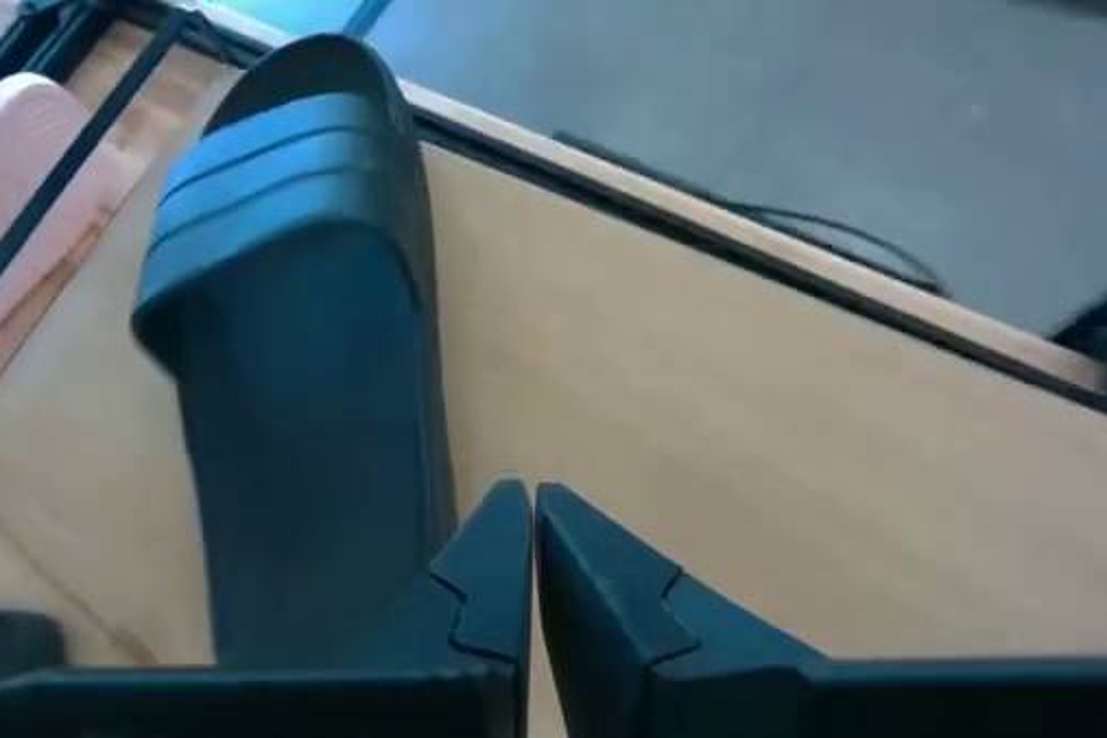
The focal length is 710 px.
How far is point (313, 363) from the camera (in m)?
0.210
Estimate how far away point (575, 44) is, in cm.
149.3
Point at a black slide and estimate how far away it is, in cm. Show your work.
Location: (287, 324)
Edges: (161, 364), (437, 340)
Size in the image = √((437 - 161)² + (364 - 340)²) = 277 px
Real size ≈ 8.6 cm
Distance = focal length × real size / size in the image = 710 × 8.6 / 277 = 22.0 cm
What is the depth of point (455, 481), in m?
0.226
